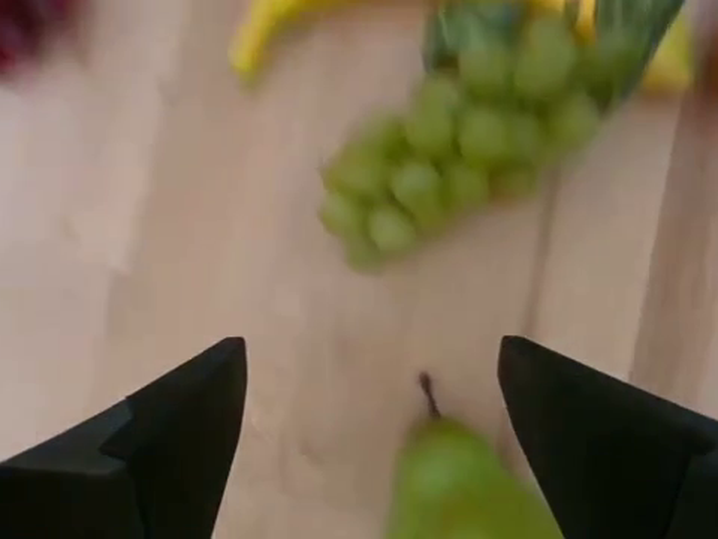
(1) Please identify which of the spot at (x=474, y=186) and the spot at (x=75, y=77) is nearest the camera.
a. the spot at (x=474, y=186)
b. the spot at (x=75, y=77)
Solution: a
(2) From the camera, how far is the spot at (x=205, y=111)?
a. 14.6 centimeters
b. 9.2 centimeters
c. 23.2 centimeters
Solution: c
(3) Could you figure out which of the spot at (x=394, y=150) and the spot at (x=166, y=229) is farther away?
a. the spot at (x=166, y=229)
b. the spot at (x=394, y=150)
Solution: a
